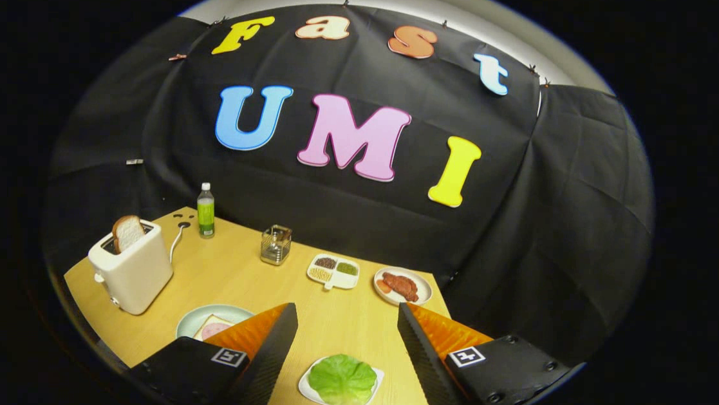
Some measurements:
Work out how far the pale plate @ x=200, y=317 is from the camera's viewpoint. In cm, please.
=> 27.5
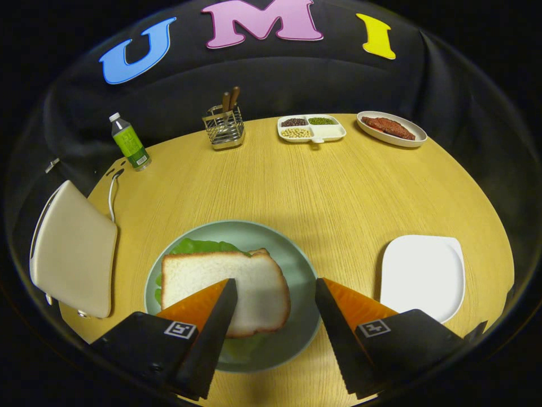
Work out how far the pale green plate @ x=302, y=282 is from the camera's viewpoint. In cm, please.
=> 17.8
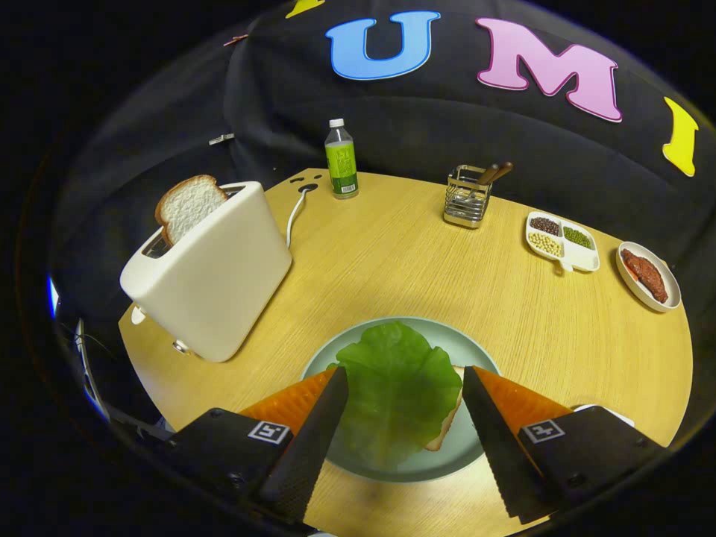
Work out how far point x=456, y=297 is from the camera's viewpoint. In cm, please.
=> 31.0
